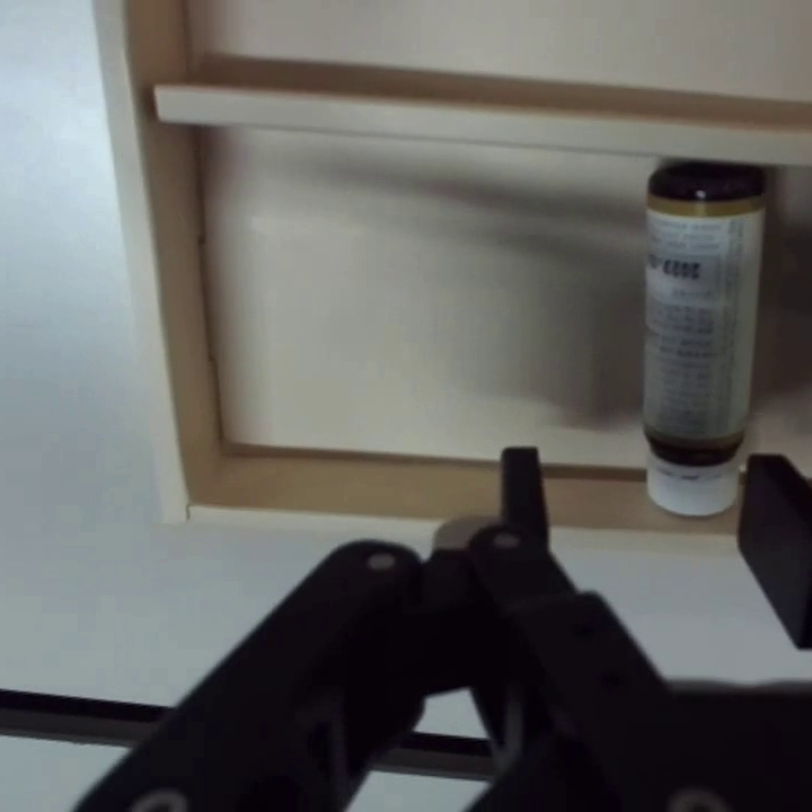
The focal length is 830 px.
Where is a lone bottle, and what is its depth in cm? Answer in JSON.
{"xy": [706, 317], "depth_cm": 17.5}
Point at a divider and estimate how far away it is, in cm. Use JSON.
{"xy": [561, 126], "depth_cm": 15.9}
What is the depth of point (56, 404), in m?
0.204
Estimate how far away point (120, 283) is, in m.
0.191
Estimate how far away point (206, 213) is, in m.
0.183
